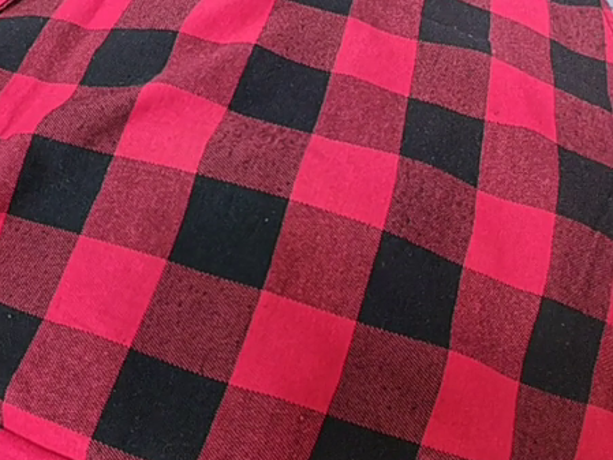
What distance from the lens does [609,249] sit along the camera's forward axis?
195 millimetres

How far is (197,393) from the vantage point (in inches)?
6.42

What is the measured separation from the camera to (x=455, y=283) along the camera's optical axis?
7.43 inches

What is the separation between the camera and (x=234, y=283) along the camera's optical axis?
0.182 metres

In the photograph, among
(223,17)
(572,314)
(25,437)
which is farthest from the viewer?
(223,17)

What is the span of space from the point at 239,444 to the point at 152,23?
0.206m

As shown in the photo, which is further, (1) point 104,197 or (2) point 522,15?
(2) point 522,15

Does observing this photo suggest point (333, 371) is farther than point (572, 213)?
No

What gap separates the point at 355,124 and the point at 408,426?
133 mm

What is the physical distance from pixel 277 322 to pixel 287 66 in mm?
125

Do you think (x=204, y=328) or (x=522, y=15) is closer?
(x=204, y=328)

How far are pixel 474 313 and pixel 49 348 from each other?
6.82 inches

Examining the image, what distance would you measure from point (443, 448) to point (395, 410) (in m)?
0.025

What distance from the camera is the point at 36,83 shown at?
8.02 inches

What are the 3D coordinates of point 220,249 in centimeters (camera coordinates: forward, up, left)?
(18.7, -0.8, 3.5)

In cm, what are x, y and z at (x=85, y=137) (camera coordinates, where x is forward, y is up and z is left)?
(19.1, 4.3, 9.8)

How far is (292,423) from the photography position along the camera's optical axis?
16.3 cm

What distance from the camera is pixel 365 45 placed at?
23.2cm

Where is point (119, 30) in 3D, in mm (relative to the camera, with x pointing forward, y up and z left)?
(219, 108, 96)

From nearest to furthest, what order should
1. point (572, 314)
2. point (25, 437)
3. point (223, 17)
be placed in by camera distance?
1. point (25, 437)
2. point (572, 314)
3. point (223, 17)

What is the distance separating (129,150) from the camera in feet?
0.639

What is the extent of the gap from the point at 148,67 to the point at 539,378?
0.754 ft

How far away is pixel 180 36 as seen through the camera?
21.9 centimetres
